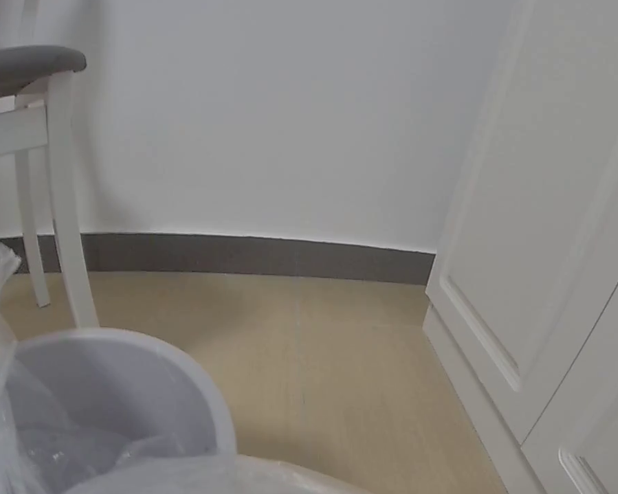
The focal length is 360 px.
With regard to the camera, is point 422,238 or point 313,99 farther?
point 422,238

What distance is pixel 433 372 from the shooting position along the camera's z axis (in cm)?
58.4

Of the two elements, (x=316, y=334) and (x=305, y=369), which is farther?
(x=316, y=334)

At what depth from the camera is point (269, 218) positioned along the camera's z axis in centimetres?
83.7

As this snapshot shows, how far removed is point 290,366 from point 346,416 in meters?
0.140

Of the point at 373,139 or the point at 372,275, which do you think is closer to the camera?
the point at 373,139

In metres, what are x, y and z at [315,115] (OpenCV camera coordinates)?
(0.005, -0.270, 0.755)

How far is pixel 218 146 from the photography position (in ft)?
2.534

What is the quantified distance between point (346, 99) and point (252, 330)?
1.614 feet

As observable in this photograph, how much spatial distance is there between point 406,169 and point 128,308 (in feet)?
2.136

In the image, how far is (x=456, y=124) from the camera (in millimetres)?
759

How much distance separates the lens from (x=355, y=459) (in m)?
0.405

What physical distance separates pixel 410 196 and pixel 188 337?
55.8cm

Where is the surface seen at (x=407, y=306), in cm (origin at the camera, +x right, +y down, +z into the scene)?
(23.0, 13.5, 80.9)

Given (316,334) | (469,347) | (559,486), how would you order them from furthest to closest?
1. (316,334)
2. (469,347)
3. (559,486)

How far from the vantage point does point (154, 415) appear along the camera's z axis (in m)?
0.251

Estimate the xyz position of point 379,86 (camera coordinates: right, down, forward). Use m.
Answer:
(0.126, -0.336, 0.733)

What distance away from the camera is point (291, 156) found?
788 mm

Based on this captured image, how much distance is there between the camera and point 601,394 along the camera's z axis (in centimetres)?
22.5

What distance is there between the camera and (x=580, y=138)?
12.37 inches

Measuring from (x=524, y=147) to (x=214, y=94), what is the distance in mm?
583

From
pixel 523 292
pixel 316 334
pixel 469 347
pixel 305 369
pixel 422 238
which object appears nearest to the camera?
pixel 523 292
